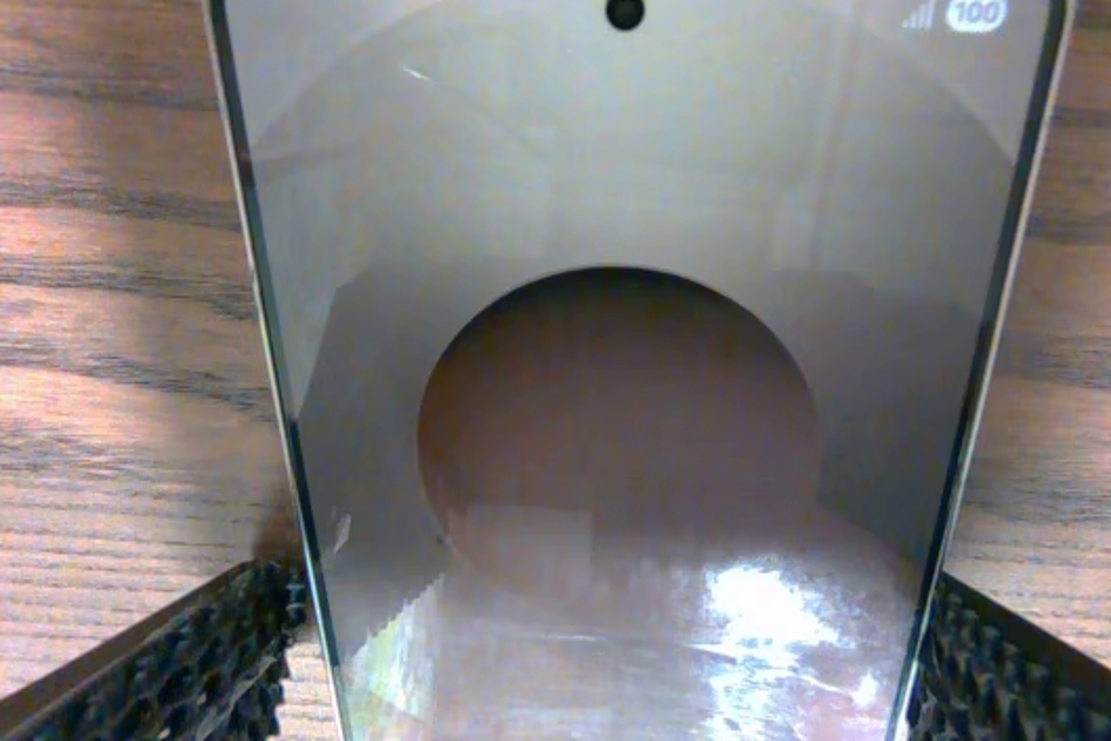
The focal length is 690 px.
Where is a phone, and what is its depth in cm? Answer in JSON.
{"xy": [635, 206], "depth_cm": 6.6}
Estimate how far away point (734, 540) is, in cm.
8.1
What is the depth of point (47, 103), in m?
0.07
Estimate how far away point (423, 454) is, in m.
0.08
